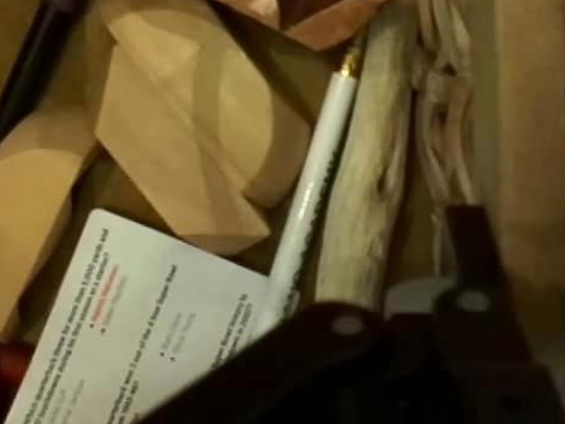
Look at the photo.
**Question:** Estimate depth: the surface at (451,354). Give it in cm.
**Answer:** 11.2 cm

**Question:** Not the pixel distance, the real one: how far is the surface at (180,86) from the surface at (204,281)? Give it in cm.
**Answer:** 4.6 cm

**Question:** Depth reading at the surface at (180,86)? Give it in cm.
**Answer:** 20.5 cm

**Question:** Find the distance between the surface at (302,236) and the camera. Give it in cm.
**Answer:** 20.4 cm

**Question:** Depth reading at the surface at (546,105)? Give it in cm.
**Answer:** 14.4 cm

